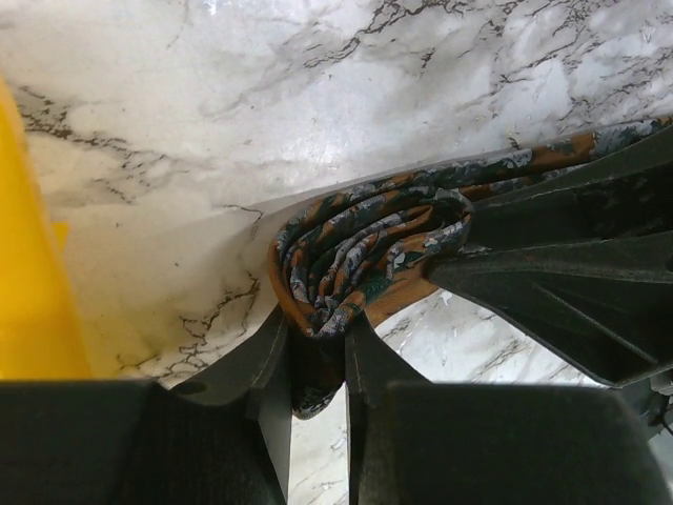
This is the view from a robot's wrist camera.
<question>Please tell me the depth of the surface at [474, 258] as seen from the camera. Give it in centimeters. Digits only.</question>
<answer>15.2</answer>
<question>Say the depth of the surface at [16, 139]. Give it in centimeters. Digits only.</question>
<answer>10.4</answer>
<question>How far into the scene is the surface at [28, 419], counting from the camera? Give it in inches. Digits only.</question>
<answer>1.3</answer>
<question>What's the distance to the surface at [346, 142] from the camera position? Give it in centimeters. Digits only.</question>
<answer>15.0</answer>
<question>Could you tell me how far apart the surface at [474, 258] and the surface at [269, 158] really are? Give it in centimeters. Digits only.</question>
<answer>8.2</answer>
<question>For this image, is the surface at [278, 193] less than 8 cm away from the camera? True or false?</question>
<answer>False.</answer>
